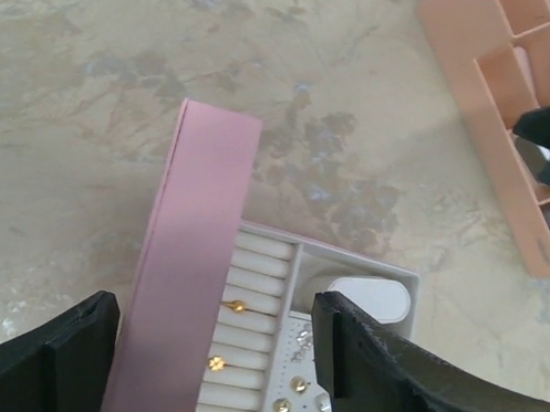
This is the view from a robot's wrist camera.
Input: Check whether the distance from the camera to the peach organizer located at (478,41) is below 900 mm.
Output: Yes.
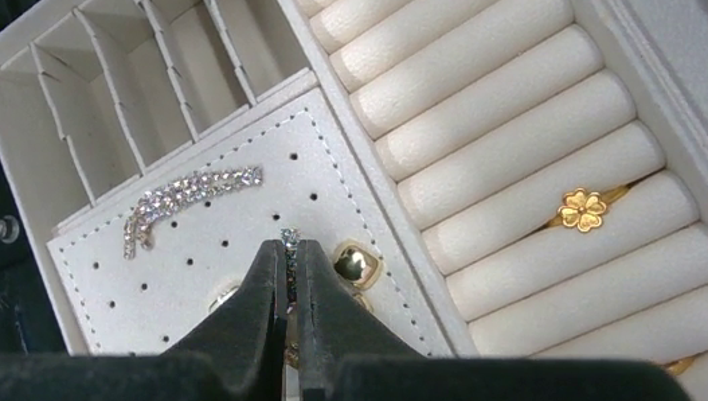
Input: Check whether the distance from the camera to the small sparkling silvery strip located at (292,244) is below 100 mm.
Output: No.
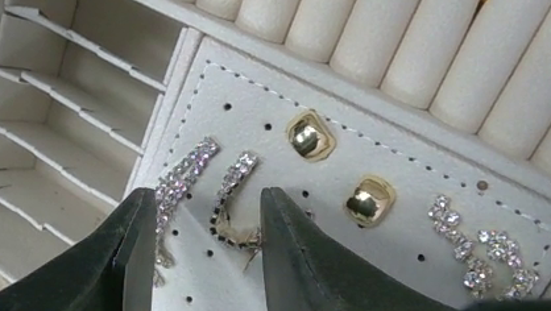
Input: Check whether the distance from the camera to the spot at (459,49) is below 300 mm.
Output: Yes.
